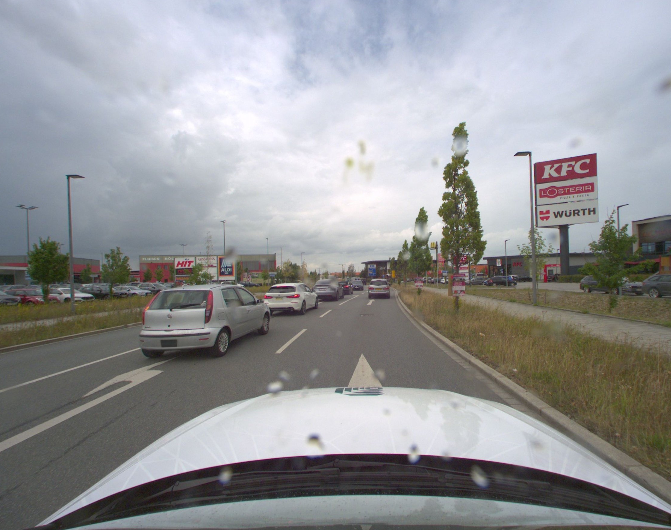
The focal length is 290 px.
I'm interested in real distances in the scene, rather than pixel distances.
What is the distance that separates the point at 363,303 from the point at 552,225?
140ft

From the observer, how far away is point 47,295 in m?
22.3

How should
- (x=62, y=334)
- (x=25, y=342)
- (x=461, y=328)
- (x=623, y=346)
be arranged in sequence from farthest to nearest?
(x=62, y=334)
(x=25, y=342)
(x=461, y=328)
(x=623, y=346)

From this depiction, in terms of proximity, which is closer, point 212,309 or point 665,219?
point 212,309

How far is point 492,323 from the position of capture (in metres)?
8.34

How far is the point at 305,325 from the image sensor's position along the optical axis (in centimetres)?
1014

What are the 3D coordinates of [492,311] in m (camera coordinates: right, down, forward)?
(5.45, 1.61, 9.66)

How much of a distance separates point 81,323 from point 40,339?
3.14 meters

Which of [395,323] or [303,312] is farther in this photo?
[303,312]

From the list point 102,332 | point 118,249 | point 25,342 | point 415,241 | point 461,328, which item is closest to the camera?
point 461,328

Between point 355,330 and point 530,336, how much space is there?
4541 mm

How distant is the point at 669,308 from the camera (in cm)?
1377

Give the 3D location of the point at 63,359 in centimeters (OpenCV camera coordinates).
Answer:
(-586, 204, 669)

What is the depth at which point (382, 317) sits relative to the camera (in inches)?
449

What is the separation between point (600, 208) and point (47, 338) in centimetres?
5975

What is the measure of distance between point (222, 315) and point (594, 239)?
694 inches

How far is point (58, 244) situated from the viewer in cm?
2296

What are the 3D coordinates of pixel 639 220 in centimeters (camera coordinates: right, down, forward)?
(4904, -712, 4396)

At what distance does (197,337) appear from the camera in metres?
5.68

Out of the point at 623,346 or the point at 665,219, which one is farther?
the point at 665,219

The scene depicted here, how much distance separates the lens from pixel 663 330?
6.41 metres

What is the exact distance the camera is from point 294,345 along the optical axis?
276 inches

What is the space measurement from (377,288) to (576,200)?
4171 cm
